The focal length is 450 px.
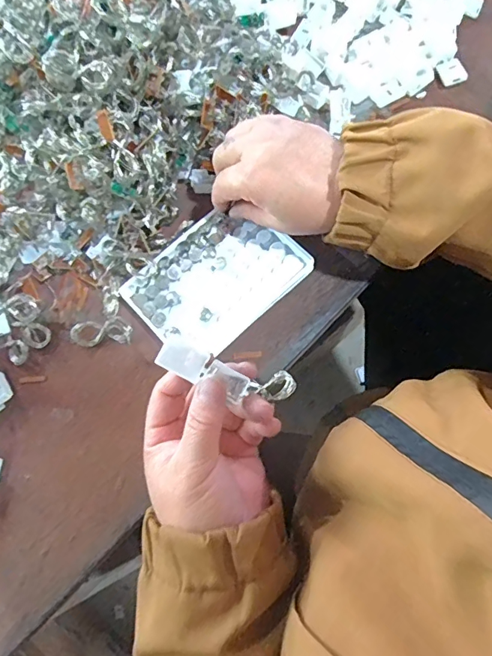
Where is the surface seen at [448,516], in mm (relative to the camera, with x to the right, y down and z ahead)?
(82, 77, 184)

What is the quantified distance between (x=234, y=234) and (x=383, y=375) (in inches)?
11.56

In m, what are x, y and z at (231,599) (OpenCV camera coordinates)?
(-0.008, 0.141, 0.236)

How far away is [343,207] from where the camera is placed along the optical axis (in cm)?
28.5

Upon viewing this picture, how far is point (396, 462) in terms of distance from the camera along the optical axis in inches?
8.62

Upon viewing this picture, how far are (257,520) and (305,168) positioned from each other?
218 mm

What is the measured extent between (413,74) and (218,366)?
13.12 inches

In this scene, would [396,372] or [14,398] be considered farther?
[396,372]

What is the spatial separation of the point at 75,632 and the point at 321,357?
0.735m

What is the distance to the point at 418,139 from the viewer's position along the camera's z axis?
0.898ft

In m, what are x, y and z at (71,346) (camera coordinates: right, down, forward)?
(-0.146, 0.016, 0.378)

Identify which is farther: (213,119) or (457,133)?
(213,119)

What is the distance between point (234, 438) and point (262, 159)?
18.4 cm

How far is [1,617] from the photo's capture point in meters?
0.318

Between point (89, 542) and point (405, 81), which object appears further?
point (405, 81)

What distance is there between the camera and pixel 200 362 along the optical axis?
0.866 ft

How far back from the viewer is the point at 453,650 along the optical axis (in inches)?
7.11

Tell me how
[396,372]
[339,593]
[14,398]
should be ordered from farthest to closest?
[396,372]
[14,398]
[339,593]

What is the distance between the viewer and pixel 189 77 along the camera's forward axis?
38.4cm

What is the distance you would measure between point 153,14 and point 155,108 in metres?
0.082

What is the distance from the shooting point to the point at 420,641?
0.617ft

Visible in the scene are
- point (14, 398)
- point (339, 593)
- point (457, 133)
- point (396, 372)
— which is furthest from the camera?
point (396, 372)

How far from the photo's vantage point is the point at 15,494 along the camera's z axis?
346 mm
